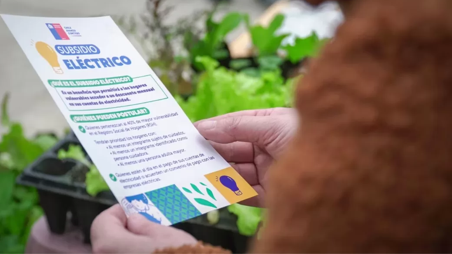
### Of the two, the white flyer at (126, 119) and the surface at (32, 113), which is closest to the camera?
The white flyer at (126, 119)

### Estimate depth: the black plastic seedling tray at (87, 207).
86.5 centimeters

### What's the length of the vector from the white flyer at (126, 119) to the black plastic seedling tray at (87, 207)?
27.3 centimeters

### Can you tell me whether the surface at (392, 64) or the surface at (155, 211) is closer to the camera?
The surface at (392, 64)

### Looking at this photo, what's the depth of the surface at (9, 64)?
191.2 centimeters

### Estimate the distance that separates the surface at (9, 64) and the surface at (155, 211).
141.7 centimeters

